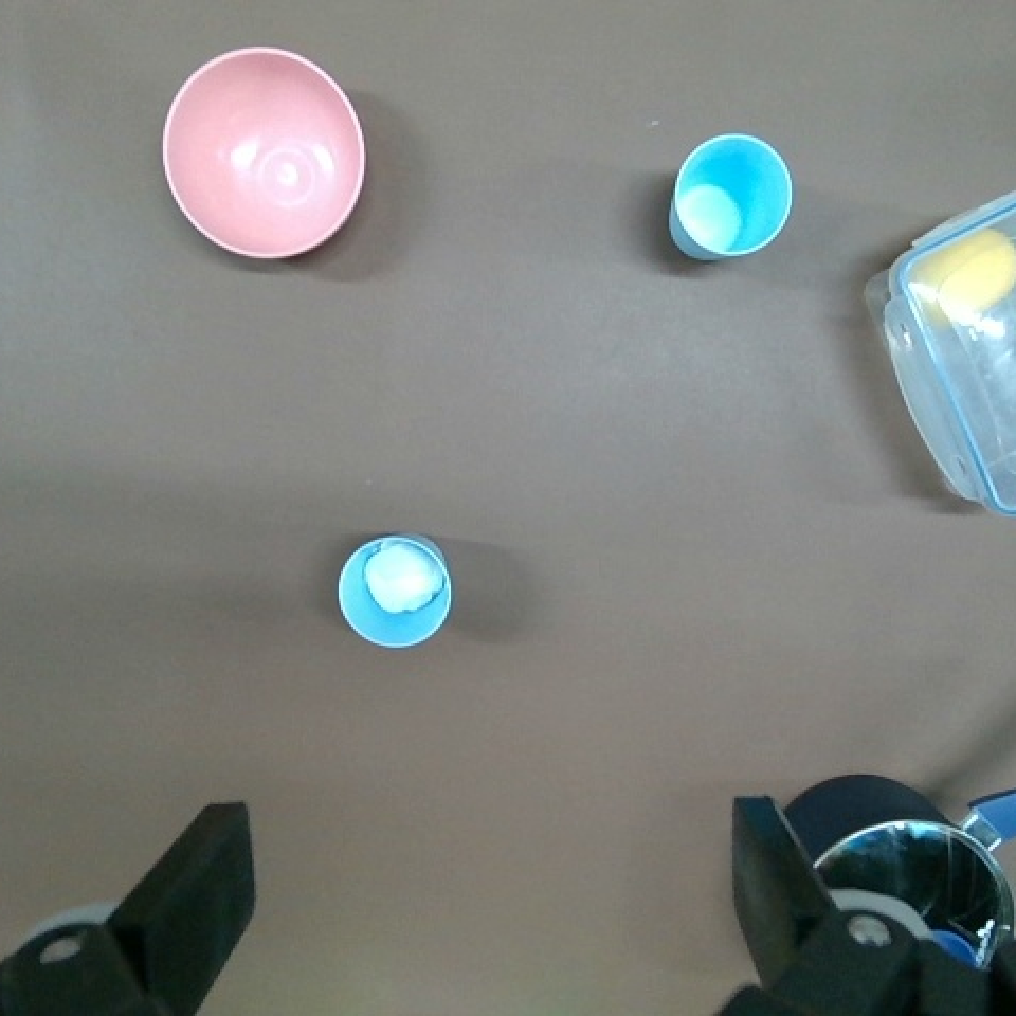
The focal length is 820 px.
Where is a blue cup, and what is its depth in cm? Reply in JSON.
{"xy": [735, 185], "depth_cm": 59.4}
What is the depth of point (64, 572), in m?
0.640
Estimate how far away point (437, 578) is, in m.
0.627
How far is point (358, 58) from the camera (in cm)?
59.0
